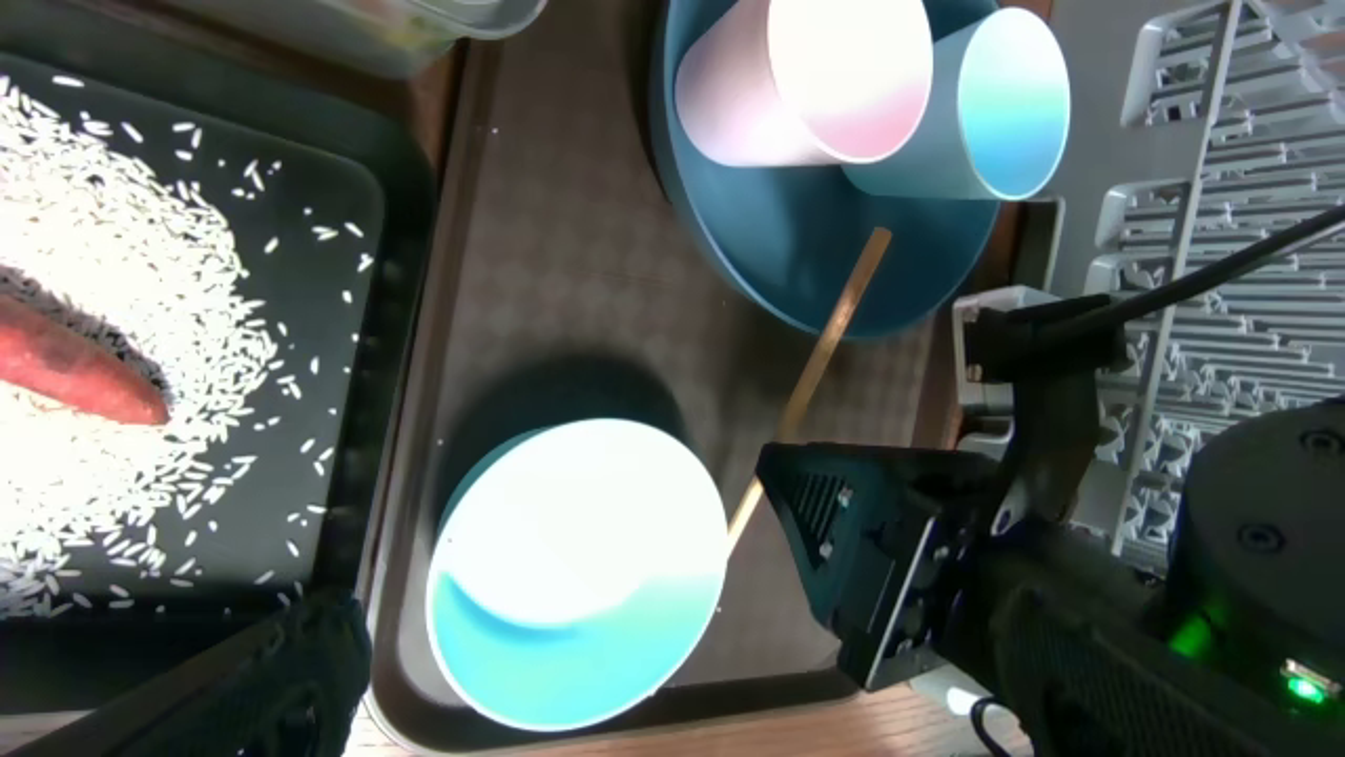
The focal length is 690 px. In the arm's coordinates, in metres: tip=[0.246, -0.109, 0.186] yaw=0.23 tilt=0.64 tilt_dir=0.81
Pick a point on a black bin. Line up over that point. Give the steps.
Black bin: pixel (360, 423)
Spot straight below the gripper: (411, 416)
Error right in the picture ~ -0.017 m
Error up in the picture ~ -0.002 m
Picture right, in the arm's axes = (cos(yaw), sin(yaw)) = (cos(0.23), sin(0.23)) = (0.974, 0.228)
Picture up, in the arm's axes = (-sin(yaw), cos(yaw)) = (-0.228, 0.974)
Move = error right * picture right + error up * picture up = -0.017 * (0.974, 0.228) + (-0.002) * (-0.228, 0.974) = (-0.016, -0.006) m
Target = tip + move = (0.246, -0.109) + (-0.016, -0.006) = (0.230, -0.115) m
Length of the move = sqrt((-0.016)**2 + (-0.006)**2) = 0.017 m
Lined up already (within 0.02 m)? 0.017 < 0.02, so yes
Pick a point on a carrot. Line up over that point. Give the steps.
Carrot: pixel (85, 366)
Spot straight below the gripper: (411, 416)
Error right in the picture ~ -0.090 m
Error up in the picture ~ 0.023 m
Picture right, in the arm's axes = (cos(yaw), sin(yaw)) = (cos(0.23), sin(0.23)) = (0.974, 0.228)
Picture up, in the arm's axes = (-sin(yaw), cos(yaw)) = (-0.228, 0.974)
Move = error right * picture right + error up * picture up = -0.090 * (0.974, 0.228) + 0.023 * (-0.228, 0.974) = (-0.093, 0.002) m
Target = tip + move = (0.246, -0.109) + (-0.093, 0.002) = (0.153, -0.107) m
Length of the move = sqrt((-0.093)**2 + 0.002**2) = 0.093 m
Lined up already (within 0.02 m)? 0.093 >= 0.02, so no
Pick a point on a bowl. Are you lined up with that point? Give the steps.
Bowl: pixel (578, 568)
Spot straight below the gripper: (411, 416)
Error right in the picture ~ 0.067 m
Error up in the picture ~ -0.073 m
Picture right, in the arm's axes = (cos(yaw), sin(yaw)) = (cos(0.23), sin(0.23)) = (0.974, 0.228)
Picture up, in the arm's axes = (-sin(yaw), cos(yaw)) = (-0.228, 0.974)
Move = error right * picture right + error up * picture up = 0.067 * (0.974, 0.228) + (-0.073) * (-0.228, 0.974) = (0.082, -0.056) m
Target = tip + move = (0.246, -0.109) + (0.082, -0.056) = (0.328, -0.165) m
Length of the move = sqrt(0.082**2 + (-0.056)**2) = 0.099 m
Lined up (within 0.02 m)? 0.099 >= 0.02, so no
